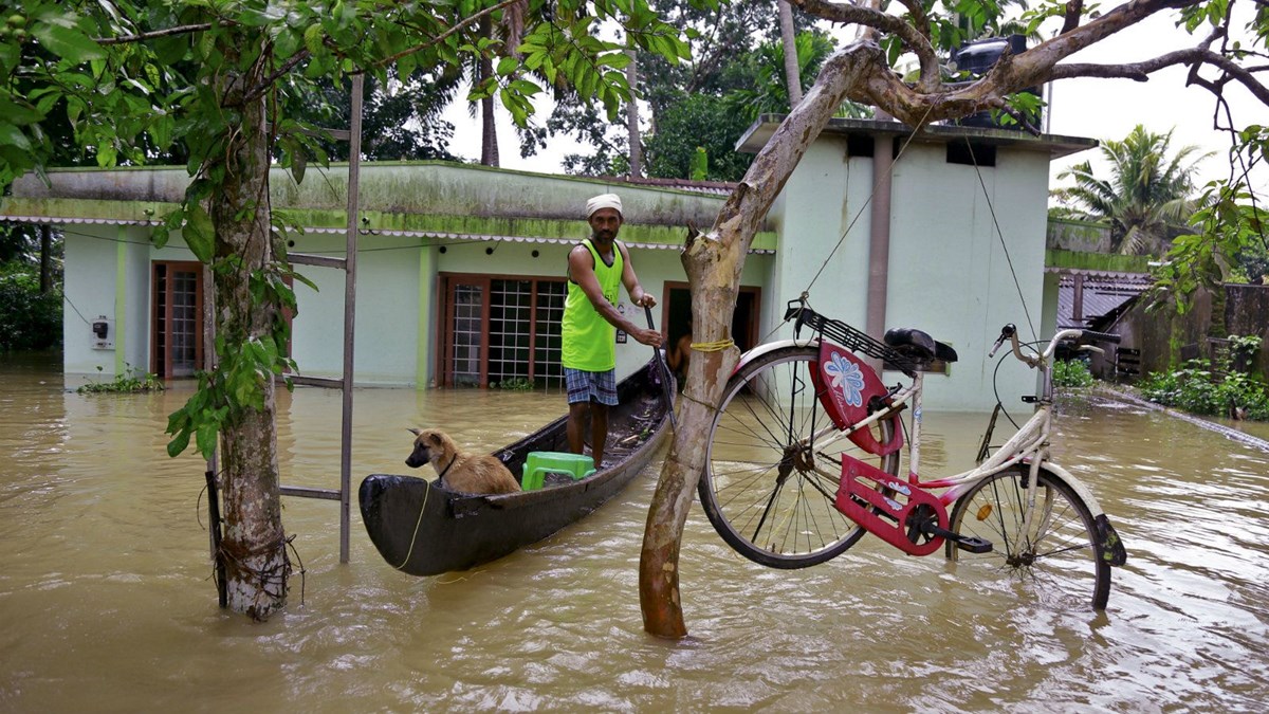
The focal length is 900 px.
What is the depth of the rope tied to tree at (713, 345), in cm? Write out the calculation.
Endpoints: (689, 347), (735, 344)
True size ≈ 18.4 cm
Size in pixels = √((735 - 689)² + (347 - 344)²) = 46 px
Distance = focal length · true size / size in pixels = 900 · 18.4 / 46 = 360.0 cm
